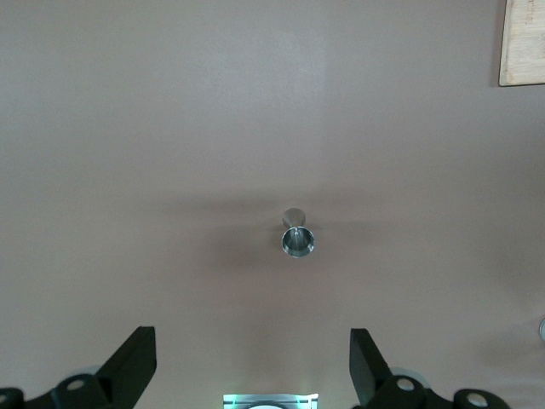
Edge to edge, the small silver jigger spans 4.2 cm.
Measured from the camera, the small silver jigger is 51.1 cm away.
